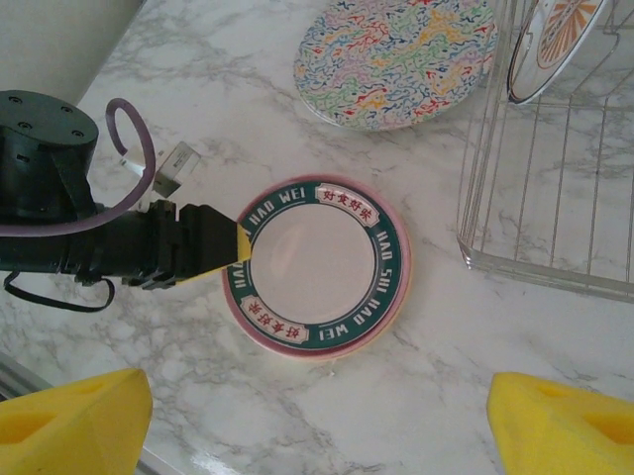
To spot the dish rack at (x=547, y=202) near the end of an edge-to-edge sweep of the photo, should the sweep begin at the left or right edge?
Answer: Left
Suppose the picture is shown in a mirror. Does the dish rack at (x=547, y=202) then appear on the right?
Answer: No
